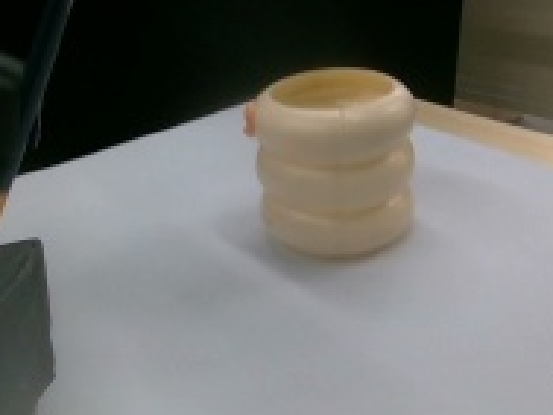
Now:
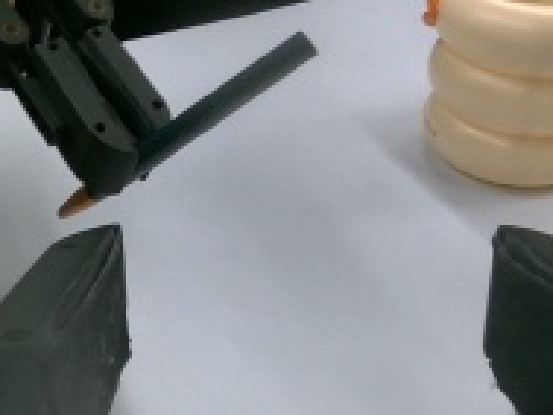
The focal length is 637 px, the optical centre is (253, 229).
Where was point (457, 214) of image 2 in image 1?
[299, 286]
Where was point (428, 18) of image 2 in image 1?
[248, 131]
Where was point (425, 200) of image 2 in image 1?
[271, 279]
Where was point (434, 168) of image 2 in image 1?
[276, 253]
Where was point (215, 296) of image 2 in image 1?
[94, 389]
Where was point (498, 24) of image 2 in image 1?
[299, 127]
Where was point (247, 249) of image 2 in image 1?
[120, 345]
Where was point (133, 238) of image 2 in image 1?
hidden
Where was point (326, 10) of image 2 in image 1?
[165, 141]
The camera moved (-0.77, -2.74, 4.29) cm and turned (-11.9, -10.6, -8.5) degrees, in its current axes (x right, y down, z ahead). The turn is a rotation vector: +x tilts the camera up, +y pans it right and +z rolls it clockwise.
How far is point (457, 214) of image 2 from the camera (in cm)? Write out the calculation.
Match in image 1: (299, 286)
Lens distortion: small
With the camera's turn undone = (299, 286) rotated by (11.9, 10.6, 8.5) degrees = (421, 168)
Disparity in y = 168 - 214 = -46 px
Pixels from centre = 168 - 229 = -61 px
Depth = (focal length * move down - pixels from centre * move ahead) / disparity = (637 * (-2.74) - (-61) * 4.29) / (-46) = (-1745.38 - (-261.69)) / (-46) = -1483.69 / (-46) = 32.3 cm
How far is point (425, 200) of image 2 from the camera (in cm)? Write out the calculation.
Match in image 1: (271, 279)
Lens distortion: small
With the camera's turn undone = (271, 279) rotated by (11.9, 10.6, 8.5) degrees = (393, 157)
Disparity in y = 157 - 200 = -43 px
Pixels from centre = 157 - 229 = -72 px
Depth = (focal length * move down - pixels from centre * move ahead) / disparity = (637 * (-2.74) - (-72) * 4.29) / (-43) = (-1745.38 - (-308.88)) / (-43) = -1436.5 / (-43) = 33.4 cm
